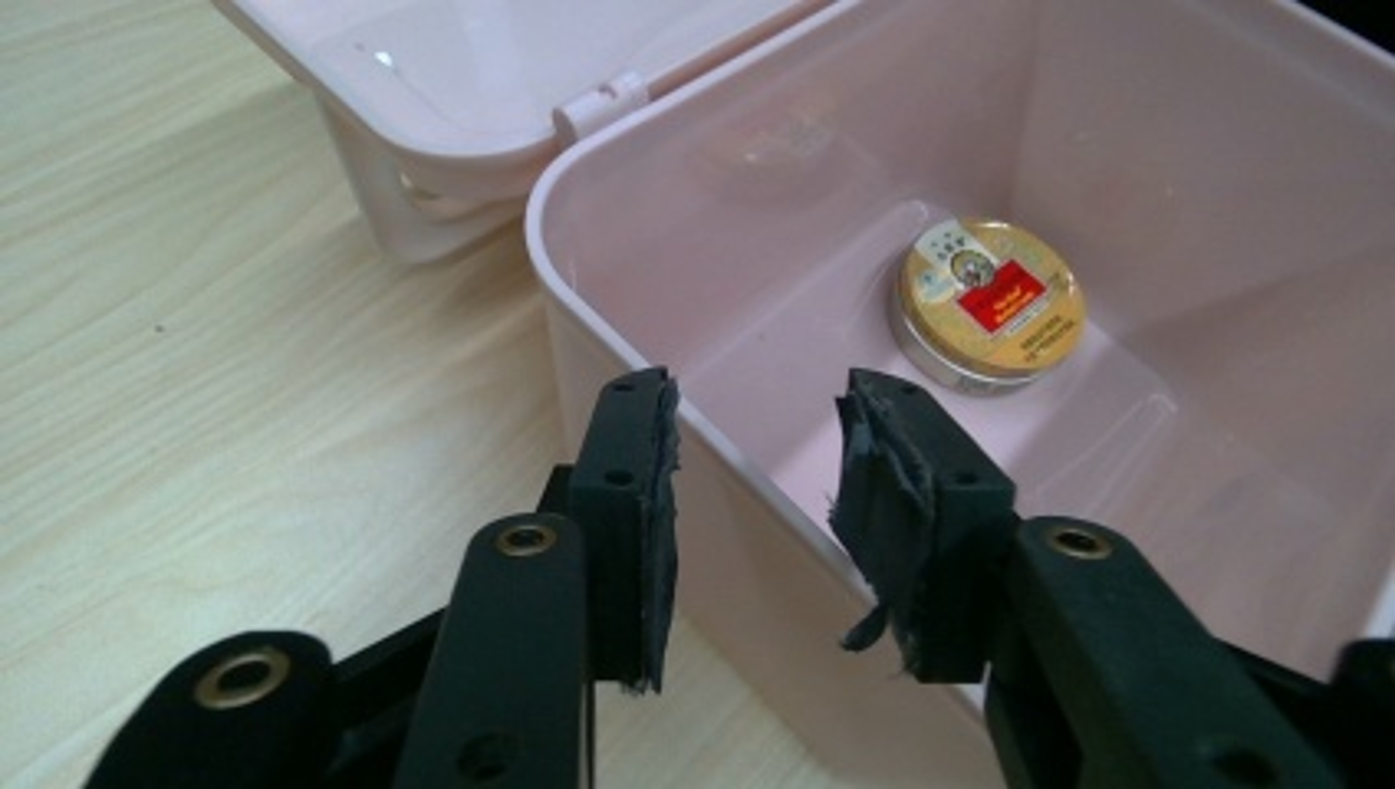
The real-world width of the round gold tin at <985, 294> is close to 7 centimeters.
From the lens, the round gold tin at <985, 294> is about 27 centimeters away.
